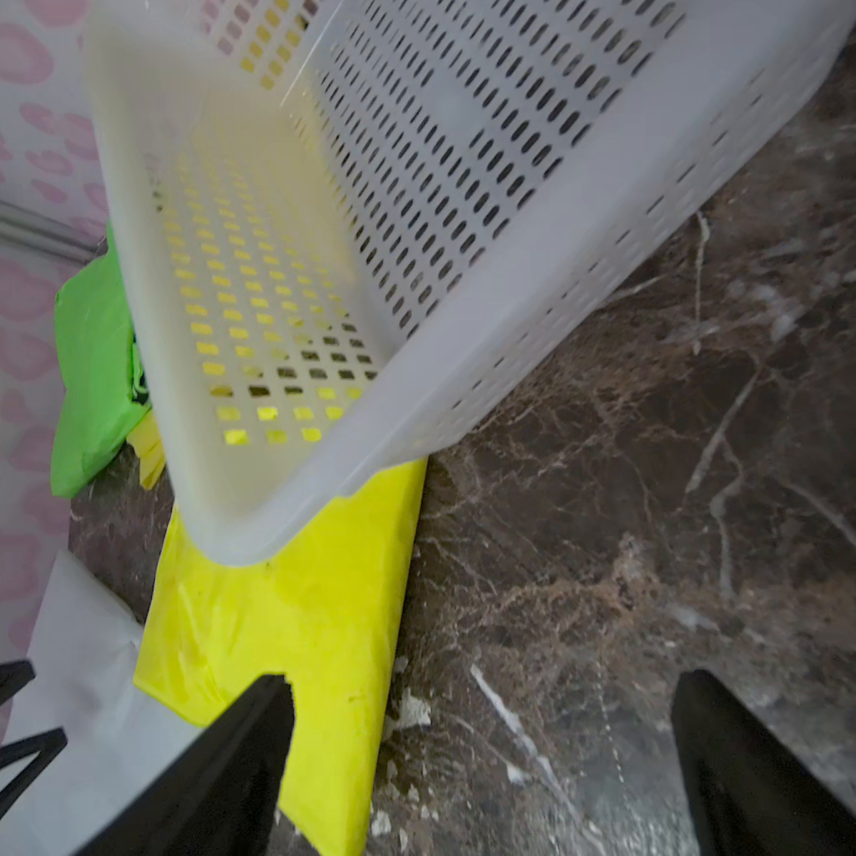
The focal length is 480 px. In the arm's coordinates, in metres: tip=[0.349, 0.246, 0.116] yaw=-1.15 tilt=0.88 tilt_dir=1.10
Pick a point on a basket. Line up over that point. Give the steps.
Basket: at (393, 180)
Where the gripper would land: (647, 622)
Offset right in the picture ≈ -0.125 m
Offset up in the picture ≈ 0.211 m
Picture right, in the arm's axes = (cos(yaw), sin(yaw)) = (cos(-1.15), sin(-1.15)) = (0.408, -0.913)
Picture up, in the arm's axes = (-sin(yaw), cos(yaw)) = (0.913, 0.408)
Move = offset right * picture right + offset up * picture up = -0.125 * (0.408, -0.913) + 0.211 * (0.913, 0.408) = (0.142, 0.200) m
Target = tip + move = (0.349, 0.246) + (0.142, 0.200) = (0.491, 0.446) m
Distance to move = sqrt(0.142^2 + 0.200^2) = 0.245 m
Lined up before the move (within 0.02 m)? 0.245 >= 0.02, so no
